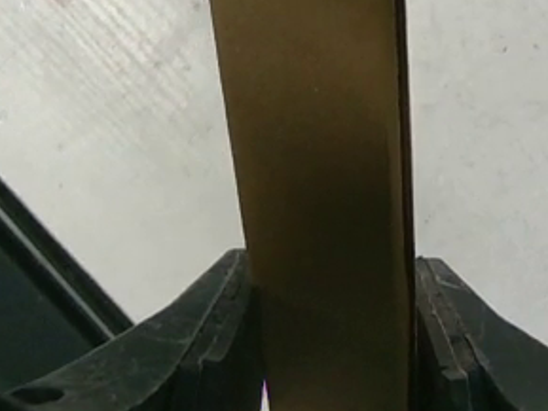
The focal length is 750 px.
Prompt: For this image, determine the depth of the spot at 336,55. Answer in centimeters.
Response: 9.7

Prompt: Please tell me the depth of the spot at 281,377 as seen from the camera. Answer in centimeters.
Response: 12.5

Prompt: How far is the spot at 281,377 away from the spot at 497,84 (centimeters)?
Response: 20.5

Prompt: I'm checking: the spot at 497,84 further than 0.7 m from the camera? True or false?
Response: False

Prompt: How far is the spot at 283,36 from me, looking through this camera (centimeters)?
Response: 9.7

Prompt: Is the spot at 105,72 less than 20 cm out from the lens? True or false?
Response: False

